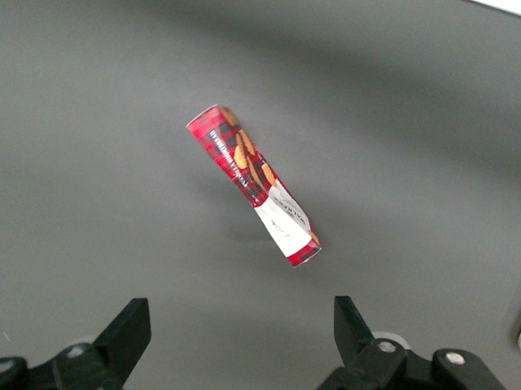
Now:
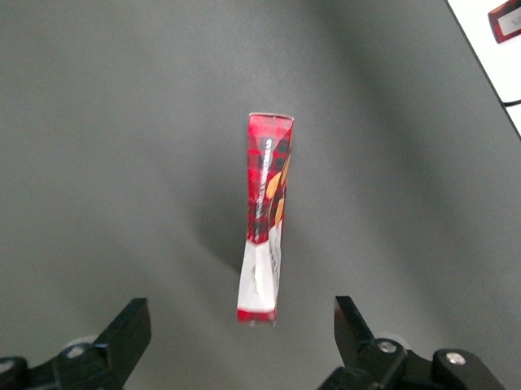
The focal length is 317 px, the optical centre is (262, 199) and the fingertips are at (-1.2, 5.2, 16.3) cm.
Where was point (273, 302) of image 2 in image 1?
[307, 234]
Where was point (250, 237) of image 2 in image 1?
[253, 204]
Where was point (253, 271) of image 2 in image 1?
[273, 223]
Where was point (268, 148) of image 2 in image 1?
[215, 137]
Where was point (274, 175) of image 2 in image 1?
[234, 151]
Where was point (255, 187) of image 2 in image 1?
[228, 168]
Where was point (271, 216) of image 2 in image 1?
[262, 180]
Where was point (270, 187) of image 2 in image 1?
[238, 160]
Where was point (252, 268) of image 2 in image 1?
[271, 221]
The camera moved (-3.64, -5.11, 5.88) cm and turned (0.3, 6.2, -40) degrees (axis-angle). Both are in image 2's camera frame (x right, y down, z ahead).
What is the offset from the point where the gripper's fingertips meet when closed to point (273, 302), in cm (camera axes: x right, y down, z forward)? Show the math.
Same point in image 1: (307, 234)
Lens distortion: small
Corrected for the turn = (307, 234) rotated by (-0.3, -6.2, 40) degrees = (242, 245)
Disparity in y = 245 - 302 = -57 px
Pixels from centre = 245 - 199 = 46 px
Depth = (focal length · move down - pixels from centre · move ahead) / disparity = (317 · (-5.11) - 46 · 5.88) / (-57) = (-1619.87 - 270.48) / (-57) = -1890.35 / (-57) = 33.2 cm
Right of the camera = (x - centre x) · depth / focal length = (273 - 262) · 33.2 / 317 = 1.2 cm
Down from the camera = (y - centre y) · depth / focal length = (302 - 199) · 33.2 / 317 = 10.8 cm
From the fingertips = (right, down, depth) - fingertips = (1.2, 10.8, 33.2) - (-1.2, 5.2, 16.3) = (2.4, 5.6, 16.9) cm
Between the fingers? no
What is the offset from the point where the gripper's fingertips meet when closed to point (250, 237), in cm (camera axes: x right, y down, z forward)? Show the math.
Same point in image 1: (253, 204)
Lens distortion: small
Corrected for the turn = (253, 204) rotated by (-0.3, -6.2, 40) degrees = (219, 187)
Disparity in y = 187 - 237 = -50 px
Pixels from centre = 187 - 199 = -12 px
Depth = (focal length · move down - pixels from centre · move ahead) / disparity = (317 · (-5.11) - (-12) · 5.88) / (-50) = (-1619.87 - (-70.56)) / (-50) = -1549.31 / (-50) = 31.0 cm
Right of the camera = (x - centre x) · depth / focal length = (250 - 262) · 31.0 / 317 = -1.2 cm
Down from the camera = (y - centre y) · depth / focal length = (237 - 199) · 31.0 / 317 = 3.7 cm
From the fingertips = (right, down, depth) - fingertips = (-1.2, 3.7, 31.0) - (-1.2, 5.2, 16.3) = (0.0, -1.5, 14.7) cm
Between the fingers? no
